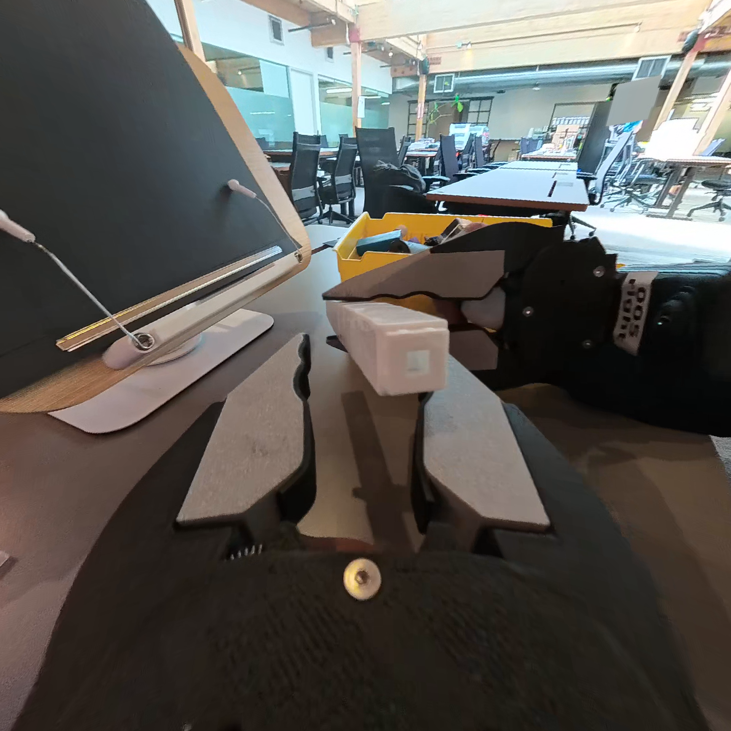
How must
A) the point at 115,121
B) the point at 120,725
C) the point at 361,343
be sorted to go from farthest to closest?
the point at 115,121 > the point at 361,343 > the point at 120,725

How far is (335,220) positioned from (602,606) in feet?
14.90

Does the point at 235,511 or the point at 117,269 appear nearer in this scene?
the point at 235,511

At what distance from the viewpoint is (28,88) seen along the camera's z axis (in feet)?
0.62

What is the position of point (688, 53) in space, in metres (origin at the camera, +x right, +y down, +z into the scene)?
(4.925, -4.756, 4.675)

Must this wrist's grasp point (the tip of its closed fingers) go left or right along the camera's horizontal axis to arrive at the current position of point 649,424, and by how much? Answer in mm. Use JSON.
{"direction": "right", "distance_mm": 244}

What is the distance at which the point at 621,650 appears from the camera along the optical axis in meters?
0.04

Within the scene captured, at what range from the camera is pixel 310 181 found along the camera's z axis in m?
2.72

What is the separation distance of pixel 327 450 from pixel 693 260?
436.6 centimetres

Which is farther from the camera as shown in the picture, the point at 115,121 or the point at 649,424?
the point at 649,424

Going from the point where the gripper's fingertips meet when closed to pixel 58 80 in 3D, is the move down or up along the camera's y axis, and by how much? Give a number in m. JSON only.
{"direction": "up", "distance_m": 0.174}

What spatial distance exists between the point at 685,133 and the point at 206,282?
673.7 cm

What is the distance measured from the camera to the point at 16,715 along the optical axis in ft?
0.42

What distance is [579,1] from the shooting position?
4409 millimetres

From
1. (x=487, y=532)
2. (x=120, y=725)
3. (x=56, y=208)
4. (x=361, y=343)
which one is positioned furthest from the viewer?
(x=56, y=208)

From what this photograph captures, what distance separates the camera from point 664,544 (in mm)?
182

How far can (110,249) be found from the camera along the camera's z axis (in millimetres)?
202

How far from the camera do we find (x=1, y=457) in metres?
0.23

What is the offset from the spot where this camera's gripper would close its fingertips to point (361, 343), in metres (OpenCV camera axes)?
(-0.001, 0.008, -0.052)

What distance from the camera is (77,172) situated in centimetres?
19.8

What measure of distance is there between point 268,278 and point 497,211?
169.8cm

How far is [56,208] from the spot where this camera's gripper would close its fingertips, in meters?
0.20

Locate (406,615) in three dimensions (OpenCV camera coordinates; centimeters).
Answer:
(0.6, 3.7, 4.6)

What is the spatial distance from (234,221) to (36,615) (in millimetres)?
302

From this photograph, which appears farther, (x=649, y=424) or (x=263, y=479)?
(x=649, y=424)

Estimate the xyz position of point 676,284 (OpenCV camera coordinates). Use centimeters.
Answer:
(12.2, -3.2, 12.0)

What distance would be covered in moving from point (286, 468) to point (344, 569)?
2.8 centimetres
